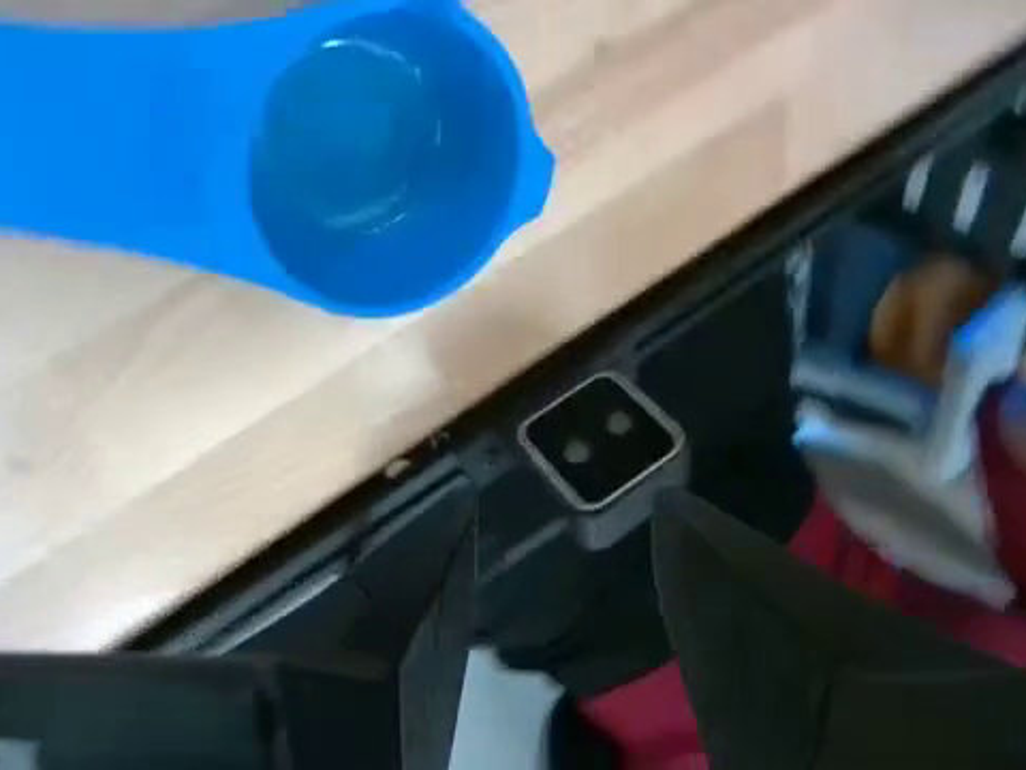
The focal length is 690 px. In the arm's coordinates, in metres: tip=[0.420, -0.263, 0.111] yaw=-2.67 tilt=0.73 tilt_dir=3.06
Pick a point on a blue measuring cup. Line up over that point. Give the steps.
Blue measuring cup: pixel (300, 150)
Spot straight below the gripper: (350, 314)
Offset right in the image ≈ 0.006 m, after correcting for the viewing angle (in raw pixels, the point is left of the landing spot)
Offset up in the image ≈ 0.027 m
Image right, in the arm's axes = (cos(yaw), sin(yaw)) = (cos(-2.67), sin(-2.67)) = (-0.891, -0.454)
Image up, in the arm's axes = (-sin(yaw), cos(yaw)) = (0.454, -0.891)
Move = offset right × image right + offset up × image up = 0.006 × (-0.891, -0.454) + 0.027 × (0.454, -0.891) = (0.007, -0.027) m
Target = tip + move = (0.420, -0.263) + (0.007, -0.027) = (0.427, -0.290) m
Length of the move = √(0.007² + (-0.027)²) = 0.028 m
Lined up before the move (within 0.02 m)? 0.028 ≥ 0.02, so no
